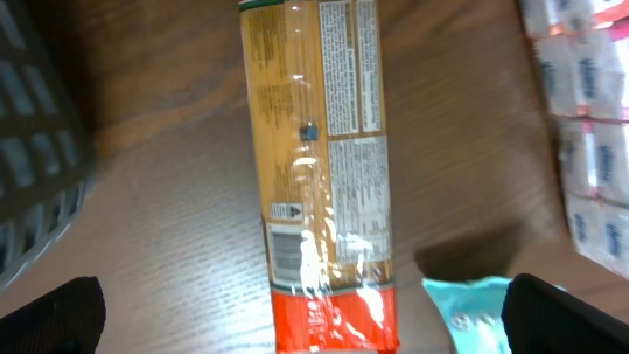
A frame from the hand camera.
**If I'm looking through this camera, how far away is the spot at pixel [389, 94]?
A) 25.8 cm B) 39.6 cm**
A) 25.8 cm

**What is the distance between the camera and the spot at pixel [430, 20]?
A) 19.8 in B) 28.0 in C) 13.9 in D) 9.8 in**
D) 9.8 in

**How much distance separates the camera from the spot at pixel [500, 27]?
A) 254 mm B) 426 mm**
A) 254 mm

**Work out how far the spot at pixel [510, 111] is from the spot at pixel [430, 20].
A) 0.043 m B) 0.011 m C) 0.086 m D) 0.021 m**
C) 0.086 m

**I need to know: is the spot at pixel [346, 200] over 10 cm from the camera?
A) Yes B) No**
A) Yes

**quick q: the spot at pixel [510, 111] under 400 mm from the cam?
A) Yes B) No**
A) Yes

